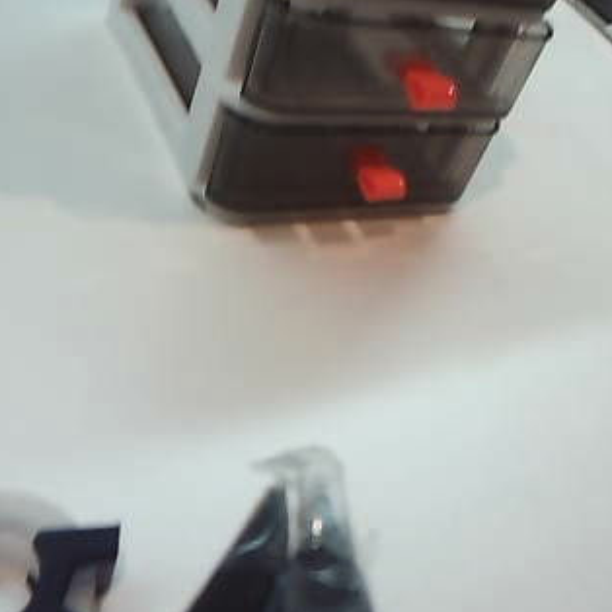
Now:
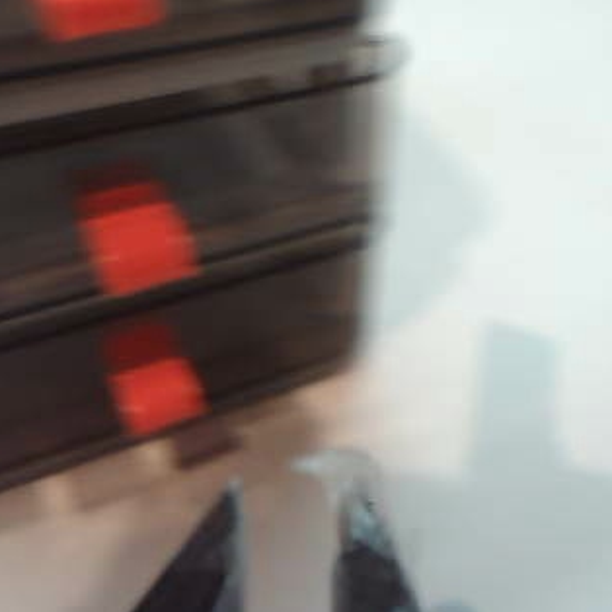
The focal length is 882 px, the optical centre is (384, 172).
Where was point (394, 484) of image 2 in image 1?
[482, 270]
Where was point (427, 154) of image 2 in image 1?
hidden
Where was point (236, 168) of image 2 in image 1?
[457, 70]
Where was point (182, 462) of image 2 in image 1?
[366, 233]
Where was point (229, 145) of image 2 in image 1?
[460, 56]
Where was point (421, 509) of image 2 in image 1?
[498, 283]
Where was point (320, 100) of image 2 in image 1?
[506, 46]
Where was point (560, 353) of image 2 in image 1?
[563, 235]
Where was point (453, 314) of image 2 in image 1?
[502, 201]
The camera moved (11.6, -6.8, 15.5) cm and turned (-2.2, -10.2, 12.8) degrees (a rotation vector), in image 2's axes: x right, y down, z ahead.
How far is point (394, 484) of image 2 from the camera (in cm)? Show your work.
In image 1: (482, 270)
Lens distortion: small
Corrected for the turn = (482, 270) rotated by (2.2, 10.2, -12.8) degrees = (661, 196)
Shift in y = 196 − 484 = -288 px
Pixels from centre = 196 − 172 = 24 px
Depth = (focal length × move down − pixels from centre × move ahead) / shift = (882 × (-6.8) − 24 × 15.5) / (-288) = (-5997.6 − 372) / (-288) = -6369.6 / (-288) = 22.1 cm
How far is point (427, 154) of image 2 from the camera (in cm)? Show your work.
In image 1: hidden, so can't triangulate
Depth by eye ≈ 34.2 cm
